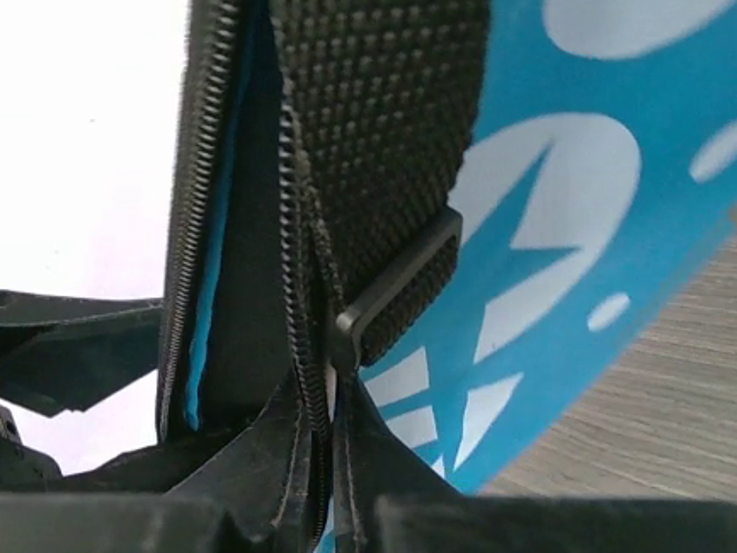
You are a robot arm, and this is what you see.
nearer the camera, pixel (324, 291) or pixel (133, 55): pixel (324, 291)
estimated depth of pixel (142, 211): 61.4 cm
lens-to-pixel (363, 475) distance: 8.7 cm
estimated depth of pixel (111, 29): 57.8 cm
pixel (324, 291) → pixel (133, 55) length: 56.8 cm
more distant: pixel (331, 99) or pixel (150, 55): pixel (150, 55)
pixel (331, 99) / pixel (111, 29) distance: 58.0 cm
